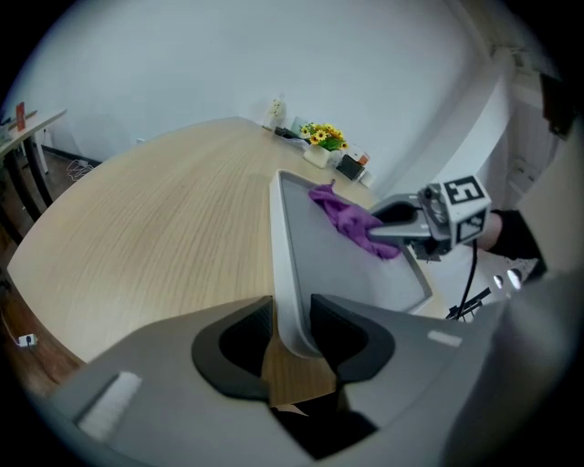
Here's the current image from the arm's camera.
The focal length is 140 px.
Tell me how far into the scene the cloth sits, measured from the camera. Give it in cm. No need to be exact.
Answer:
Roughly 20 centimetres.
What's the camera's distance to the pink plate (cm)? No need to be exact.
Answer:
I can't answer that: there isn't a pink plate in the photo.
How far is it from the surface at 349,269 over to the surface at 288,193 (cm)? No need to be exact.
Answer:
Straight line: 15 centimetres.
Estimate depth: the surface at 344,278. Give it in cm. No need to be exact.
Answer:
It's about 14 centimetres away.
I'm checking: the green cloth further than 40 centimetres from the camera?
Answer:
I don't see any green cloth in this image.
